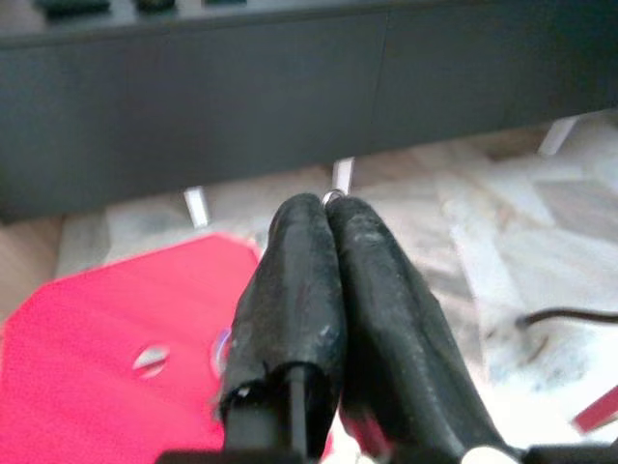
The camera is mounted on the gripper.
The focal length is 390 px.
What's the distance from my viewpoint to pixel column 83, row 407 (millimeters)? 323 mm
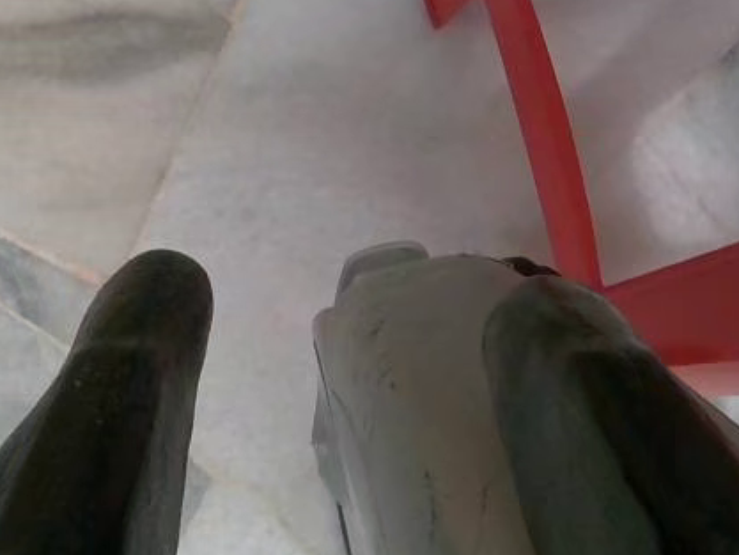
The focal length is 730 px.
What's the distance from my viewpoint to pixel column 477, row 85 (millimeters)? 557 mm
